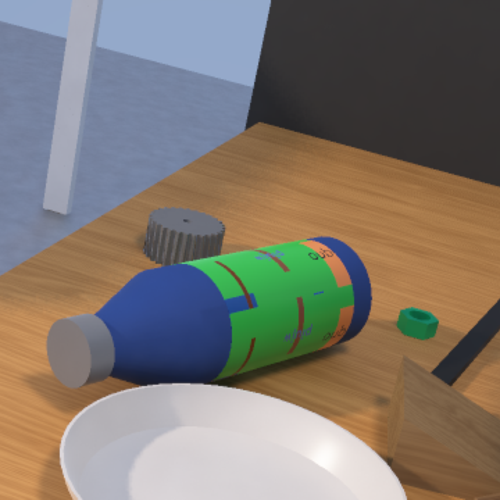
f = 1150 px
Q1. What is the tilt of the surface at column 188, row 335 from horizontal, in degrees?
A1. 68

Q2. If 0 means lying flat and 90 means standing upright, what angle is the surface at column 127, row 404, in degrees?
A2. 65

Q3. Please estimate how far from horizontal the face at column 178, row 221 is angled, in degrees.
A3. 1

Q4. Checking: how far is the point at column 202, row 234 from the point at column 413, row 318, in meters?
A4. 0.130

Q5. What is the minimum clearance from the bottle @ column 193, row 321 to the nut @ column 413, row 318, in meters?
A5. 0.055

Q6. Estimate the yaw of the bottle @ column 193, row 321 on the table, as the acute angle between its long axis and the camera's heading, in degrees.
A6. 39

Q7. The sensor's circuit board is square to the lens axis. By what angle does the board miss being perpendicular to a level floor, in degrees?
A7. 20

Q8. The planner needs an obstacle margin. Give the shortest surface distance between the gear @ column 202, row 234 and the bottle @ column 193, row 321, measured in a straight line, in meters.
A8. 0.063

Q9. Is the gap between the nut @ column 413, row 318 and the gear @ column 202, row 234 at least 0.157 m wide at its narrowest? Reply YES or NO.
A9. NO

